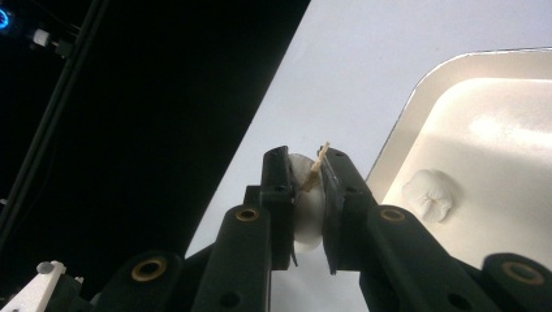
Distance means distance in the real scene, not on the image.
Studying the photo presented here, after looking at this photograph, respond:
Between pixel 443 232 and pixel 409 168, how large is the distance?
49mm

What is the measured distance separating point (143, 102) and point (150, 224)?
17.33 inches

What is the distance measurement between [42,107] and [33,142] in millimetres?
113

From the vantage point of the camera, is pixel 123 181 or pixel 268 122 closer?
pixel 268 122

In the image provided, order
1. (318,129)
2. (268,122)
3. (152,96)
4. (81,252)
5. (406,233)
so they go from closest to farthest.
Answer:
(406,233), (318,129), (268,122), (152,96), (81,252)

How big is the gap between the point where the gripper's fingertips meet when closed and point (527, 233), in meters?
0.117

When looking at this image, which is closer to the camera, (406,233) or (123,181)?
(406,233)

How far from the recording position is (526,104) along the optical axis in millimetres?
153

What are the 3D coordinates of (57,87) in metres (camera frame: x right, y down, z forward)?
(-0.651, -0.208, 0.840)

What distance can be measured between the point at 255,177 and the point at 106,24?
30.33 inches

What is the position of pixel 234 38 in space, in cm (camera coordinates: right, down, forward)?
(-12.6, -37.4, 88.7)

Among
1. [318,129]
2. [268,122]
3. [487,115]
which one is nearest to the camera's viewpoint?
[487,115]

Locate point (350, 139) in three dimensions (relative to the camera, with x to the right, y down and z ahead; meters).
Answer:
(0.070, -0.016, 0.260)

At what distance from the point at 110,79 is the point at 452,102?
0.945 metres

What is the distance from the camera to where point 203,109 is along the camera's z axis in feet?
3.065

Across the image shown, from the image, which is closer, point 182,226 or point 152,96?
point 152,96

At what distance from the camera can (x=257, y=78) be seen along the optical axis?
93.4cm

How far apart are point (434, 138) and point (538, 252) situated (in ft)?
0.276

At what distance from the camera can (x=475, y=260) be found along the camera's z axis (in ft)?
0.480

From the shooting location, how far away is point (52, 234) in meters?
0.952

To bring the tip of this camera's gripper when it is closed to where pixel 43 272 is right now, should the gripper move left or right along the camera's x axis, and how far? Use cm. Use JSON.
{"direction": "left", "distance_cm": 13.6}

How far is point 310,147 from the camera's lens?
0.307 m

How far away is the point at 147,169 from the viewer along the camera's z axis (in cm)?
96.3

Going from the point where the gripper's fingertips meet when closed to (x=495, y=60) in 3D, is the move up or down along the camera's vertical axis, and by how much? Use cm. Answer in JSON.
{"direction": "up", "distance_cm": 6.4}

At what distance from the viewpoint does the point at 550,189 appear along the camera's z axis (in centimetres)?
13.3

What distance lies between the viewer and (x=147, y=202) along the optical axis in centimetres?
99.7

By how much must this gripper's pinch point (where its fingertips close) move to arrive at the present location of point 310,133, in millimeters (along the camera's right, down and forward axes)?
(31, -35, 205)
